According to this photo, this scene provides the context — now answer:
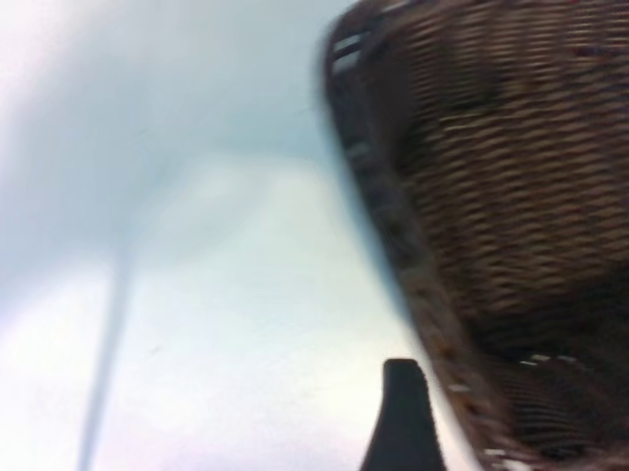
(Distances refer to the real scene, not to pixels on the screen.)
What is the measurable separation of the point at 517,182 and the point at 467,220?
3.3cm

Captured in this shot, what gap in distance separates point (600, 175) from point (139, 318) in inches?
10.17

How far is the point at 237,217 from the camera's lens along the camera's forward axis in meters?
0.270

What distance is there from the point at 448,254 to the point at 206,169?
0.137 metres

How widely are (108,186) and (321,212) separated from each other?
114 mm

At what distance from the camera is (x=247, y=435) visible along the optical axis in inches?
10.88

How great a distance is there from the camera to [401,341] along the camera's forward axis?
272 millimetres

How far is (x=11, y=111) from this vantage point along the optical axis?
0.268 meters

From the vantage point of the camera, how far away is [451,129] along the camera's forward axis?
0.270 m

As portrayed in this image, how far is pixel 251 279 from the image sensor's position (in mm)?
271

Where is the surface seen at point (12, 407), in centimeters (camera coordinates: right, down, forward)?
(-16.8, 10.1, 27.9)

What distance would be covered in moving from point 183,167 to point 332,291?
4.06 inches

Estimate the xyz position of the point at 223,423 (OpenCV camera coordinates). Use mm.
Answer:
(-53, 109, 277)

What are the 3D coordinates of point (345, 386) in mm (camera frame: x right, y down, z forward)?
(13, 88, 272)

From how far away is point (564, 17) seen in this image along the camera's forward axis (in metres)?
0.267

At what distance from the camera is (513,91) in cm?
26.9

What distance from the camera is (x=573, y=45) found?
0.267 meters

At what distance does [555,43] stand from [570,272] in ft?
0.397
